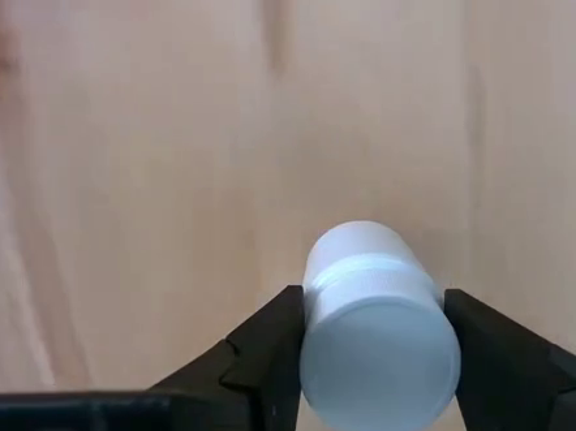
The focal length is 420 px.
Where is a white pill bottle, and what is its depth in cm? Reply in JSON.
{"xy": [377, 335], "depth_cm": 9.3}
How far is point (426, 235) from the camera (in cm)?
19.1
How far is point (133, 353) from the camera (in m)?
0.181
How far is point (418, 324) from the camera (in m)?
0.093
